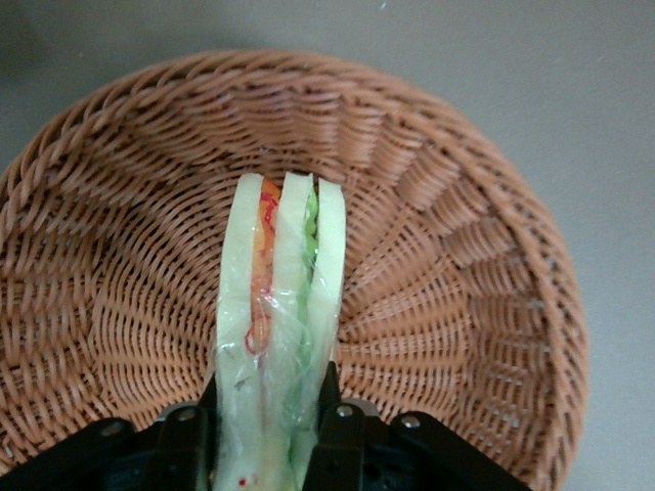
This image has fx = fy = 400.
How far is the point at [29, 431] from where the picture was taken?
20.6 centimetres.
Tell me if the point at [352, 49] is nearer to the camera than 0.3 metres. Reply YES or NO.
YES
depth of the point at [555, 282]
Close to 17.0 centimetres.
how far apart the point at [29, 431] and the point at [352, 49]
I get 26.2 centimetres.
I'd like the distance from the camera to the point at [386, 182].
It's about 20.4 centimetres away.
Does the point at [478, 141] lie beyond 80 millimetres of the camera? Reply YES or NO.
YES
